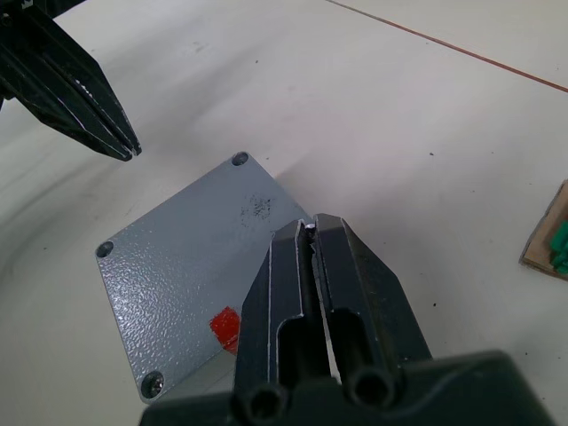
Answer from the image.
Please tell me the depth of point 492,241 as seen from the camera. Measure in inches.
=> 6 inches
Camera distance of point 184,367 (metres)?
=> 0.10 metres
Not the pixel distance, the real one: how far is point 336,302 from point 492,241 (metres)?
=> 0.13 metres
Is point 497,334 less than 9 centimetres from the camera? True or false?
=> false
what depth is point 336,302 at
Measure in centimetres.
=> 6 centimetres
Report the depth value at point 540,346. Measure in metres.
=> 0.13 metres
